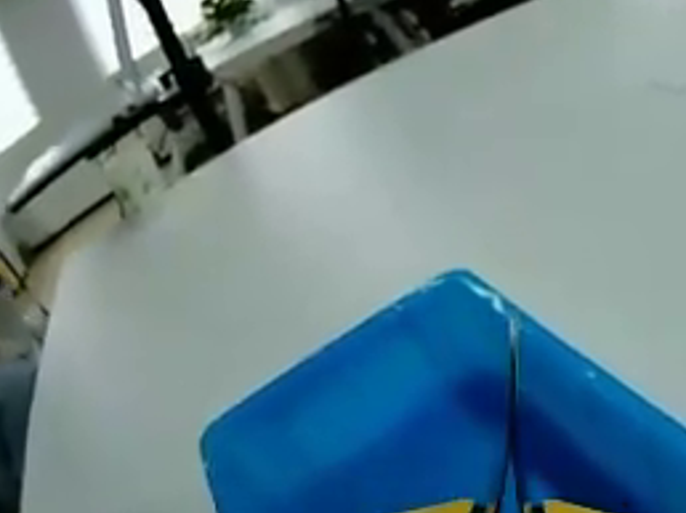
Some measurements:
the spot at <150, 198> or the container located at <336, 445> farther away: the spot at <150, 198>
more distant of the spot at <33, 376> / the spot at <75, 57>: the spot at <75, 57>
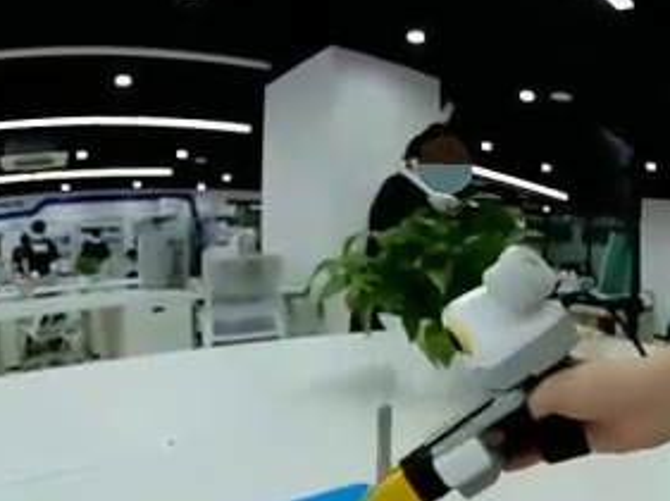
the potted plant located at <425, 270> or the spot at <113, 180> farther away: the spot at <113, 180>
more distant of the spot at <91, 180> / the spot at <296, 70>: the spot at <91, 180>
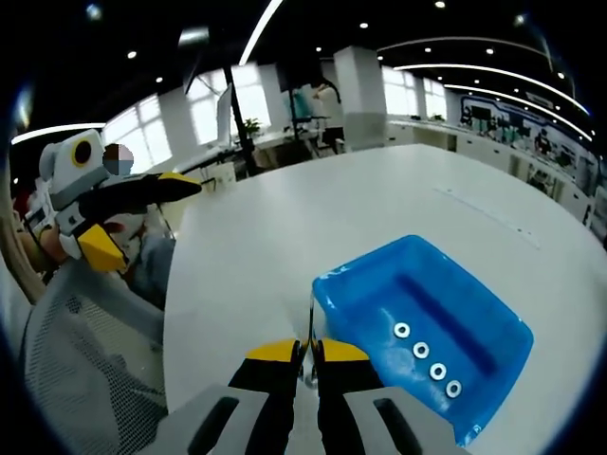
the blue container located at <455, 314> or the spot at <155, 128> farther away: the spot at <155, 128>
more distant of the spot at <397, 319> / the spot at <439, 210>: the spot at <439, 210>
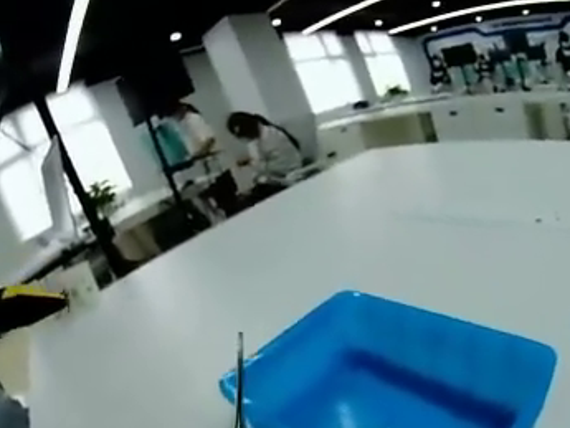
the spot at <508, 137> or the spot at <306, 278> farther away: the spot at <508, 137>
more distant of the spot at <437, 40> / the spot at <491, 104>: the spot at <437, 40>
